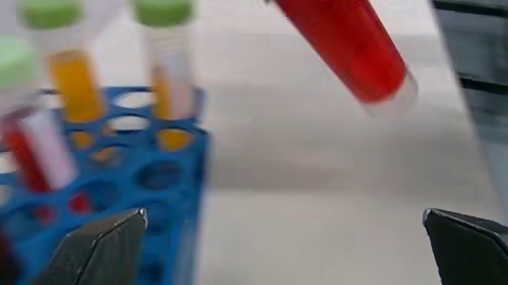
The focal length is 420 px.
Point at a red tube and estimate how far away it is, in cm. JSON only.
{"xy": [342, 27], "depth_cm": 17.9}
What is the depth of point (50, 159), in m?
0.210
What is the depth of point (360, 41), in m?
0.185
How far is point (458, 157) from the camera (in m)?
0.297
